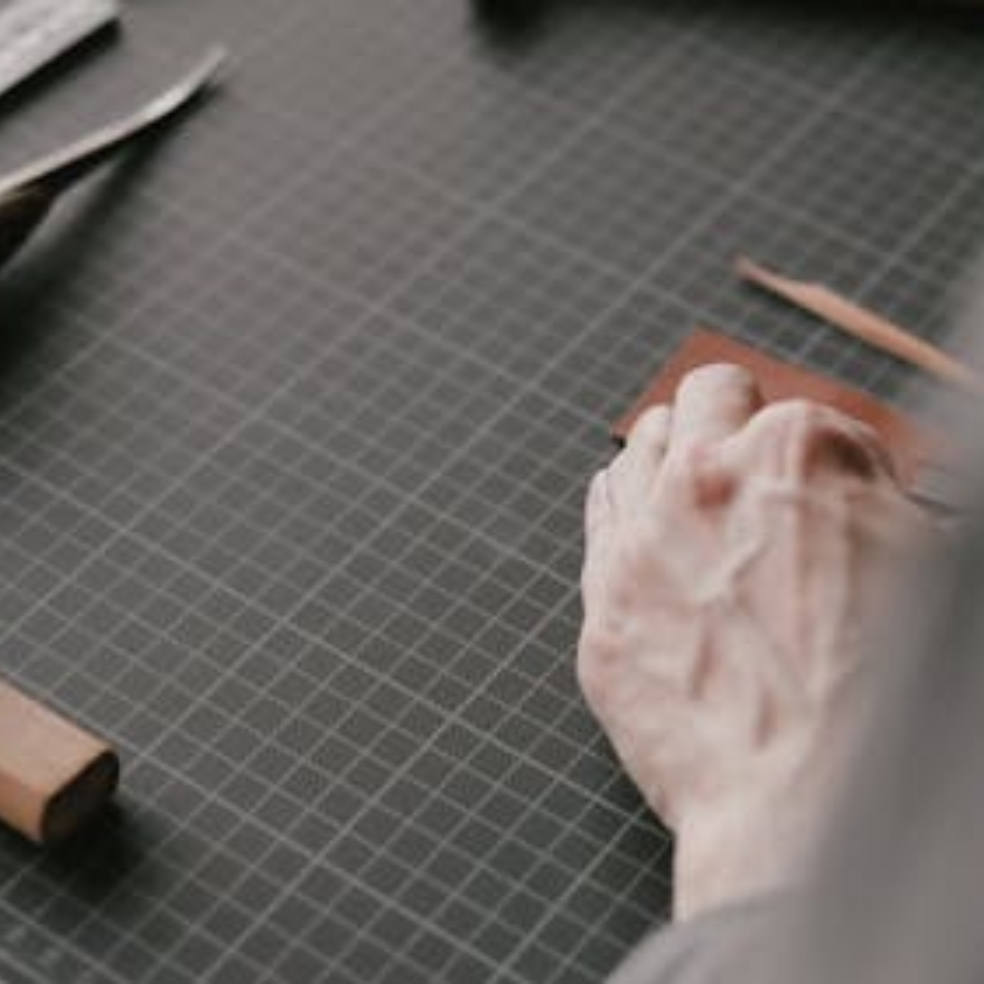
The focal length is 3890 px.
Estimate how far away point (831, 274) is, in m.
1.254
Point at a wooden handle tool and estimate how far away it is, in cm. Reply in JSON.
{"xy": [863, 323], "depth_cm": 122.7}
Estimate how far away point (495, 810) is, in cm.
109.2
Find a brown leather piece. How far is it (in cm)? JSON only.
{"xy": [779, 390], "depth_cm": 119.6}
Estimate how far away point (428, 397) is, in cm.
121.3
